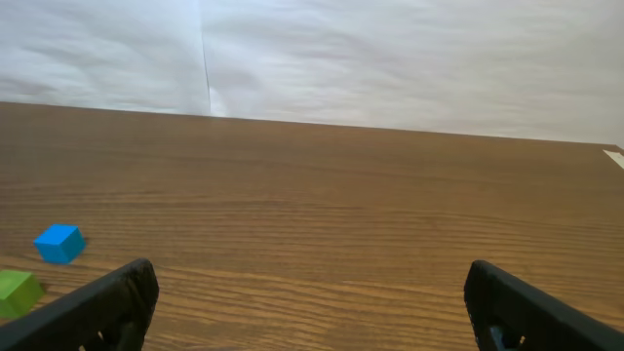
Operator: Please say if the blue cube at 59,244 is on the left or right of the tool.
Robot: That's left.
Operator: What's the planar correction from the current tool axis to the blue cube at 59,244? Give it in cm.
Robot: It's 24.2 cm to the left and 12.4 cm down.
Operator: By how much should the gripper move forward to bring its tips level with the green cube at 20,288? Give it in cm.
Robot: Roughly 10.7 cm.
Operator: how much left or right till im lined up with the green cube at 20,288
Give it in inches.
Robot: 9.3 in to the left or so.
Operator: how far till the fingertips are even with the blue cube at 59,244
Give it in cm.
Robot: Around 15.8 cm to go.
